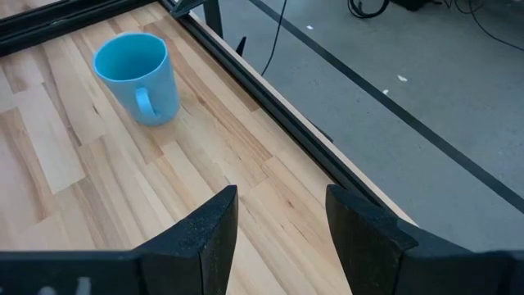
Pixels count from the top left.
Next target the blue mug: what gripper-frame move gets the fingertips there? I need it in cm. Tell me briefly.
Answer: The move is 19.3 cm left, 3.5 cm up and 29.0 cm forward.
